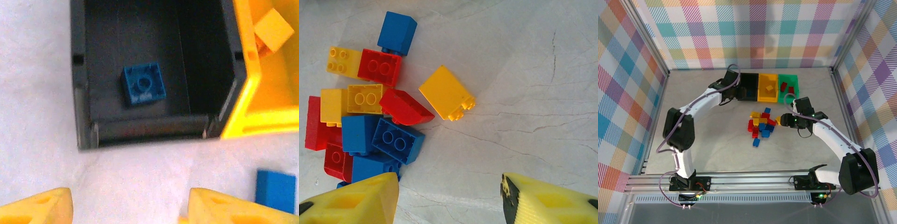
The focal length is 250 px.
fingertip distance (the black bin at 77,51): 9.8cm.
